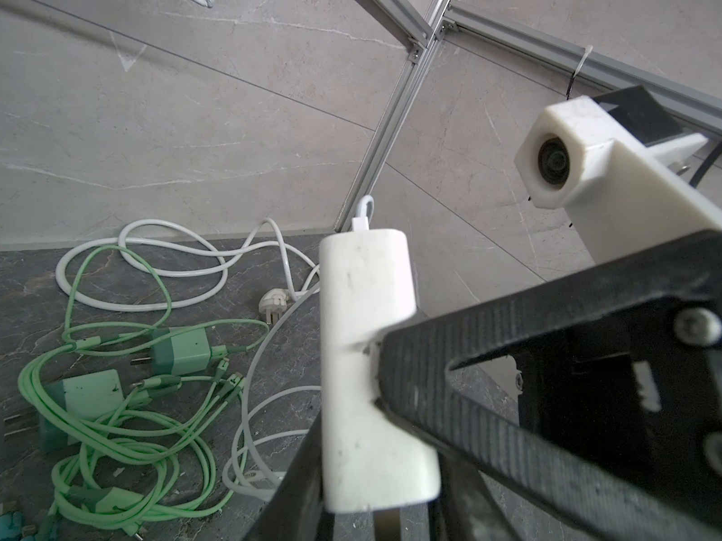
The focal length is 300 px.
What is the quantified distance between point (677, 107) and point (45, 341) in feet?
2.482

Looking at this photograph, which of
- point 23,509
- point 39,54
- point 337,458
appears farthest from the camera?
point 39,54

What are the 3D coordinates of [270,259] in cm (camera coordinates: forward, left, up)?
(52.5, 15.0, 1.9)

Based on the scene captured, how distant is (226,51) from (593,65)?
1.709 ft

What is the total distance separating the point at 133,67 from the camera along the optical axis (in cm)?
34.1

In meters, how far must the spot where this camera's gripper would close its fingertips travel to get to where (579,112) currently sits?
0.127

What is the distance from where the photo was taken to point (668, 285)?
0.183 ft

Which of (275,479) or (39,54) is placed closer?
(275,479)

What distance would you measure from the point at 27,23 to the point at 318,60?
1.036 ft

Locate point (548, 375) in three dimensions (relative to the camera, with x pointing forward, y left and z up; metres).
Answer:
(0.108, -0.069, -0.036)

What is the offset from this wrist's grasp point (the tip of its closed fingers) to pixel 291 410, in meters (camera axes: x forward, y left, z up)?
(0.244, 0.080, -0.094)

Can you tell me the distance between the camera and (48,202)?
369 millimetres

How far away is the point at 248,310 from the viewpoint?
0.420 m

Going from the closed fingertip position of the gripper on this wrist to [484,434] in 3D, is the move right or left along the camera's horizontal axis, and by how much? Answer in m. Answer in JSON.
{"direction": "right", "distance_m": 0.017}

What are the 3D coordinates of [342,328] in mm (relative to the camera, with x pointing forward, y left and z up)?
(75, 4, -13)

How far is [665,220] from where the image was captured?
89 mm

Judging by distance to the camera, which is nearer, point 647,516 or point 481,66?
point 647,516

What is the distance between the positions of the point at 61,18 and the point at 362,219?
0.395m

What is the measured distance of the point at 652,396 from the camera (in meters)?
0.062

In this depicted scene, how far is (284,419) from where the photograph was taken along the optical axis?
0.330 m

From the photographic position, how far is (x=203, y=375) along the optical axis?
33.1cm

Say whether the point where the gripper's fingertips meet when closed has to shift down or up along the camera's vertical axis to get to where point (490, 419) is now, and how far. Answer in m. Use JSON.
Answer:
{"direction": "up", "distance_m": 0.019}

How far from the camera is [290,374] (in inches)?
14.67

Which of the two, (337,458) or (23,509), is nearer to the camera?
(337,458)

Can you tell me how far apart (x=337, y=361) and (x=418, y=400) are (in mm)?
21

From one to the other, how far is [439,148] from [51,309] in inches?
24.01

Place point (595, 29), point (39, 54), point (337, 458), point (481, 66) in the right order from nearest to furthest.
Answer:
point (337, 458) < point (39, 54) < point (595, 29) < point (481, 66)
